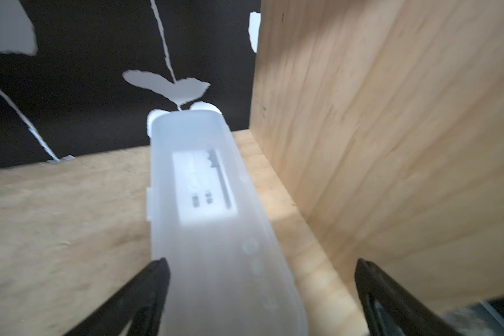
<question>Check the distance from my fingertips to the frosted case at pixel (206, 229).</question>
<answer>1.9 inches.</answer>
